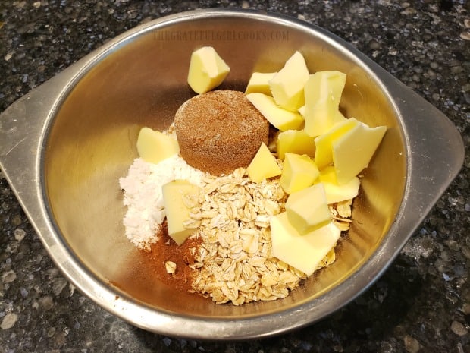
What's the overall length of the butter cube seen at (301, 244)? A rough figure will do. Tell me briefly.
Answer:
4cm, roughly.
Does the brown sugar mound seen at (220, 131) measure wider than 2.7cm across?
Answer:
Yes
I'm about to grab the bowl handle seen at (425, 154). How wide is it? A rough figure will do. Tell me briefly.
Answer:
It measures about 3cm.
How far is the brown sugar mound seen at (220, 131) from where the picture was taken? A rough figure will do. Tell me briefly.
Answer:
It's 41cm away.
